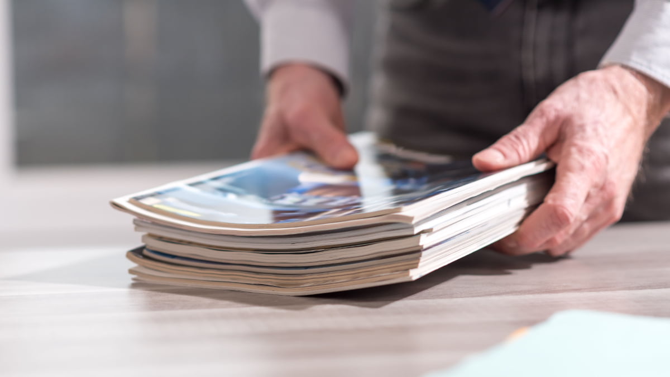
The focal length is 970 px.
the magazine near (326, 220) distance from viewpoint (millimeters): 573
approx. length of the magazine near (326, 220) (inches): 10.6
